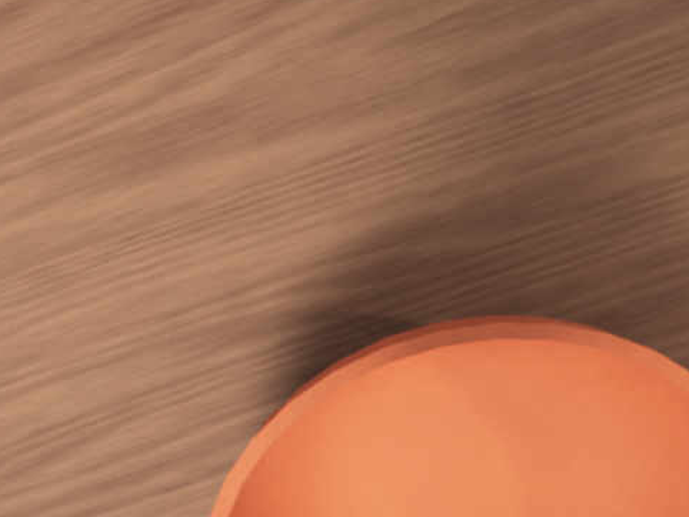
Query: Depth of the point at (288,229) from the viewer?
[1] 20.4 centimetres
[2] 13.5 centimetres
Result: 2
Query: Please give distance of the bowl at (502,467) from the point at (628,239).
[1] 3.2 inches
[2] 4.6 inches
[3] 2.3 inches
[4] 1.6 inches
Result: 3
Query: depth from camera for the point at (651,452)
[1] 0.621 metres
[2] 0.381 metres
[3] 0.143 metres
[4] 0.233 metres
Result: 3
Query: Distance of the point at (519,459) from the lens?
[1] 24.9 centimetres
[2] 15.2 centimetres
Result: 2
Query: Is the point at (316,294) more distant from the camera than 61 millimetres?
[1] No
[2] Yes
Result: 2
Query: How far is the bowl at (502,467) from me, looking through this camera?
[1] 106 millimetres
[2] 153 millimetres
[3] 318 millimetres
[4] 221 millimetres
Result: 2
